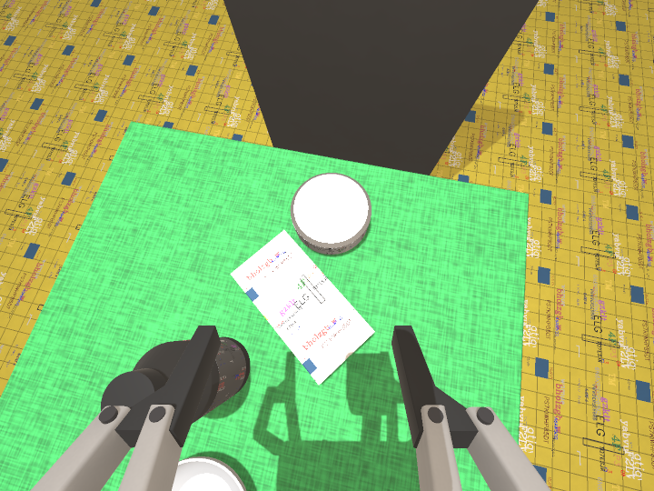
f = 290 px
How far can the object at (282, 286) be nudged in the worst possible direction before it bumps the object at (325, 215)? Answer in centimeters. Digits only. 0.8
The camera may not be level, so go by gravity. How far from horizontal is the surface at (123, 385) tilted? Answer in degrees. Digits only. 0
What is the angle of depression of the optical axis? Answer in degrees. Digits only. 74
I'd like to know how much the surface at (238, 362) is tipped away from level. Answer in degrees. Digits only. 90
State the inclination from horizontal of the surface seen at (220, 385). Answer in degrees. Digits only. 90
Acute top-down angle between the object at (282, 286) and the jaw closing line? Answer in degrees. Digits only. 49
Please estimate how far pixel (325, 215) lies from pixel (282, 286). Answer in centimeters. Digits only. 8.4
